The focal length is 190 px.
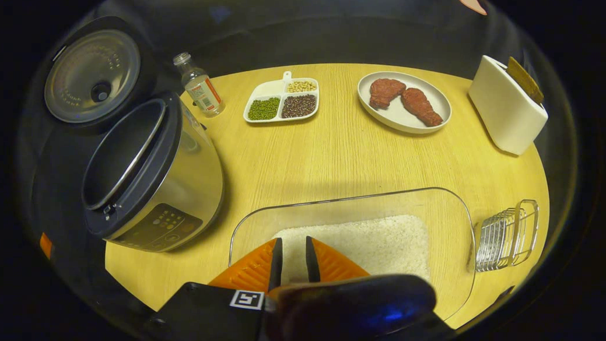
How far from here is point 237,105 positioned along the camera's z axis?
1.403 ft

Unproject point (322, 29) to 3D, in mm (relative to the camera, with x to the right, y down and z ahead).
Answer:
(66, -479, 408)

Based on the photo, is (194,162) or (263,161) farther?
(263,161)

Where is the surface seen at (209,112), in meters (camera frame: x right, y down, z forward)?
(-0.231, -0.162, 0.404)

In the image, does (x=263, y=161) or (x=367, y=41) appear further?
(x=367, y=41)

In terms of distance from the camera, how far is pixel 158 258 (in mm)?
244

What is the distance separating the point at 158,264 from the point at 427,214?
0.475 meters

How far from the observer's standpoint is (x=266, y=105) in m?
0.386

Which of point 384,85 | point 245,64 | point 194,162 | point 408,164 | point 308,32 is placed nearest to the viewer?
point 194,162

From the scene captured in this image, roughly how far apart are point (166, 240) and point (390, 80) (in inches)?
21.04

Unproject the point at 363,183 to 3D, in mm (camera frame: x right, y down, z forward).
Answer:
(90, 22, 268)

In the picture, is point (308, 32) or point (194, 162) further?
point (308, 32)

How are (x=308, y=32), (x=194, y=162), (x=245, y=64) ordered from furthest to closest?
(x=245, y=64) → (x=308, y=32) → (x=194, y=162)

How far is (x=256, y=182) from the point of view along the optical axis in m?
0.300

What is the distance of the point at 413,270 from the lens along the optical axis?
0.152 metres

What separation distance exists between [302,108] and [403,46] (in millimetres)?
461

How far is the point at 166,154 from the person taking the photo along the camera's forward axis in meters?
0.151

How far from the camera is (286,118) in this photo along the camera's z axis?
1.141 feet

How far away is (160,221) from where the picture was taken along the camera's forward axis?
0.155 metres

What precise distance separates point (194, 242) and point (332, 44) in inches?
26.75

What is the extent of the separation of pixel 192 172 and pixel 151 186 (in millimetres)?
60

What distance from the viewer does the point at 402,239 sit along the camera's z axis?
0.566 feet

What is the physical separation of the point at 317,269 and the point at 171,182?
164mm
